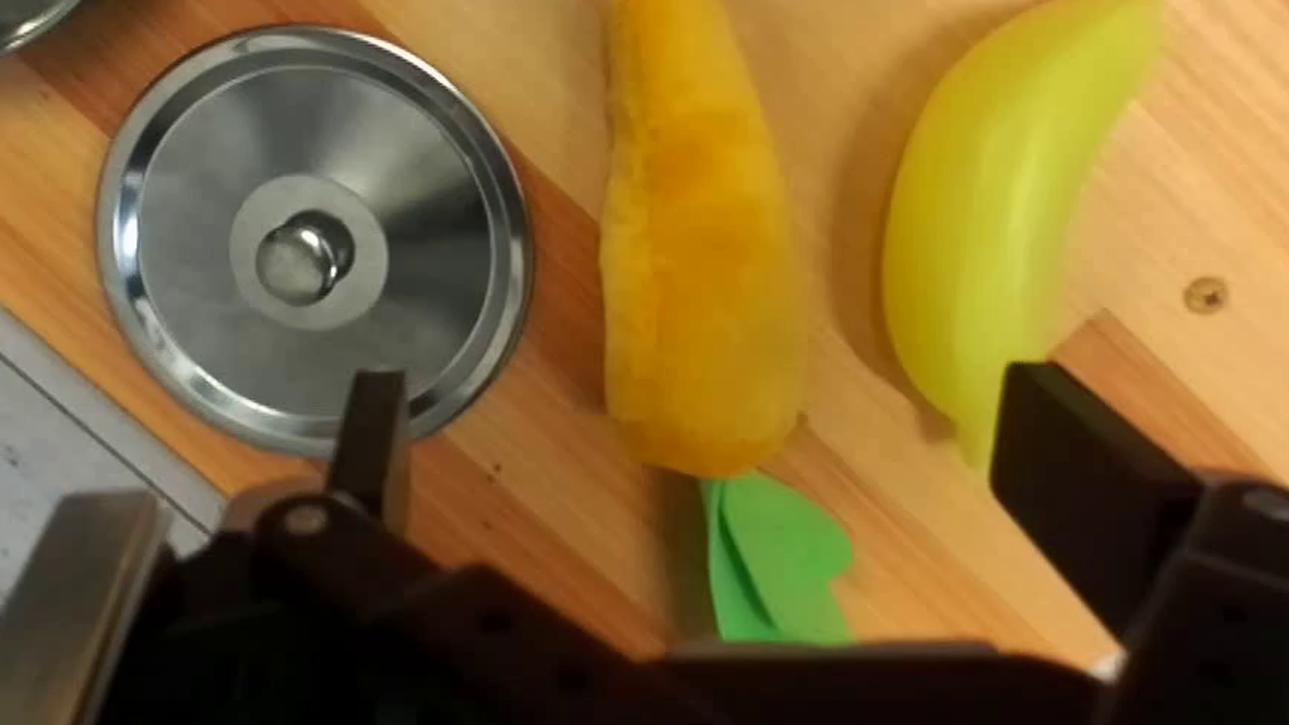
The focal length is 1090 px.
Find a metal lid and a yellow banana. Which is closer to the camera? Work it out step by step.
Metal lid: at (315, 222), depth ~ 24.0 cm
Yellow banana: at (1034, 92), depth ~ 19.4 cm
Comparison: 19.4 < 24.0
Closer: yellow banana
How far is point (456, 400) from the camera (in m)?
0.246
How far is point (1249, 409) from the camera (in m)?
0.229
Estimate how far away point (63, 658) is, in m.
0.088
